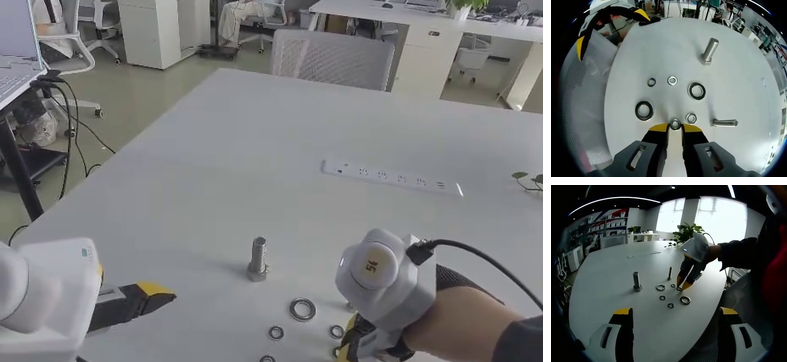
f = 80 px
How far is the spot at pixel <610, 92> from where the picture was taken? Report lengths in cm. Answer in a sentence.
I'd estimate 14.3 centimeters.

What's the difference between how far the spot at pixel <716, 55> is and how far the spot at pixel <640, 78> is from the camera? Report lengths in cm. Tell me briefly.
By about 2.6 centimeters.

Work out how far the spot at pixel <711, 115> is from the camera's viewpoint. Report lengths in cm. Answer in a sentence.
Its depth is about 12.5 centimeters.

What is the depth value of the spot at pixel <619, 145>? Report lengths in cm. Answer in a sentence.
The depth is 10.1 centimeters.

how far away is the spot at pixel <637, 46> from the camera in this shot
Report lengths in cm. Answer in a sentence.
The spot at pixel <637, 46> sits about 19.5 centimeters away.

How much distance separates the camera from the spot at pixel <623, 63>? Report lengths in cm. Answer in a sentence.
The spot at pixel <623, 63> sits about 17.2 centimeters away.

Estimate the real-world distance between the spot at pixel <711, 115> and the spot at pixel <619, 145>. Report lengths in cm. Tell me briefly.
Roughly 19.4 centimeters.

